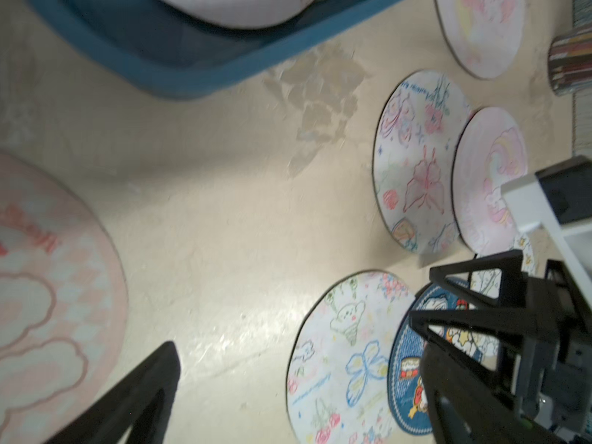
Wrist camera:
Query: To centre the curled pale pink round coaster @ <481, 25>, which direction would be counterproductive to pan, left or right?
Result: Left
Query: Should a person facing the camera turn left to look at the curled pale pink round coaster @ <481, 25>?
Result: Yes
